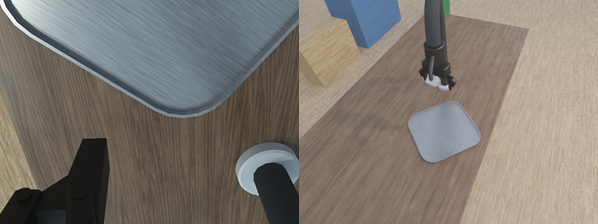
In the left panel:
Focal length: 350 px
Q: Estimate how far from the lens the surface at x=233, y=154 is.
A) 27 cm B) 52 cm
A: B
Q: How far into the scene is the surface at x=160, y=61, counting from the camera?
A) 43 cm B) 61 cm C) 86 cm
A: A
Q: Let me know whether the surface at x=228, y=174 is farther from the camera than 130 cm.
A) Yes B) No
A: B
